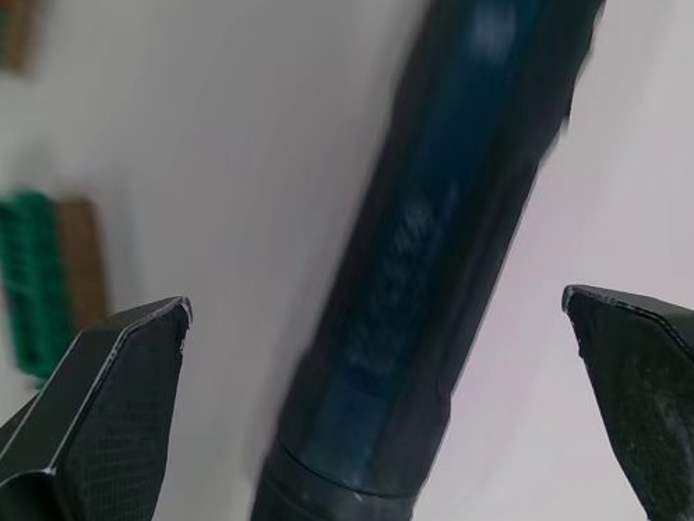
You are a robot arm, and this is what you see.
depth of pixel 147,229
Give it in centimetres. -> 13.9 centimetres
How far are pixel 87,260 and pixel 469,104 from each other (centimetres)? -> 10.1 centimetres
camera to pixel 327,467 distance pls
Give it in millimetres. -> 111 millimetres
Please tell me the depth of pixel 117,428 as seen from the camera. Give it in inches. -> 2.8 inches
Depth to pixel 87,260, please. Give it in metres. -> 0.140 metres
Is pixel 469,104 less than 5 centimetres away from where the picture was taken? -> no
